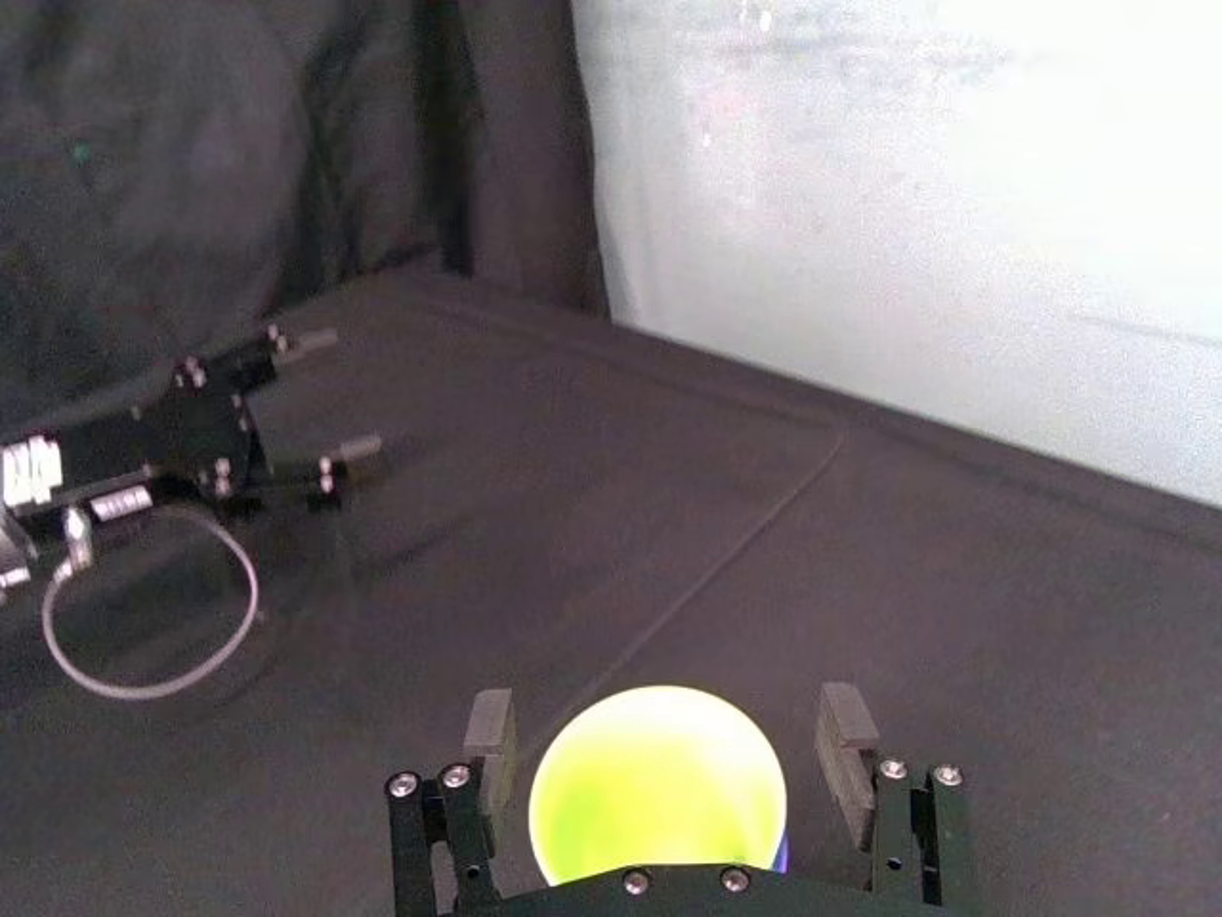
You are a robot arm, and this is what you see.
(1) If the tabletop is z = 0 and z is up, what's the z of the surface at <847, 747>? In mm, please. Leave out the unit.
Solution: 142
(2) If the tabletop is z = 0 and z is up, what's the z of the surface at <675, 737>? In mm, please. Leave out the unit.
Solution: 88
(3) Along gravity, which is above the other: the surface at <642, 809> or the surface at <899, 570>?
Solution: surface at <642, 809>
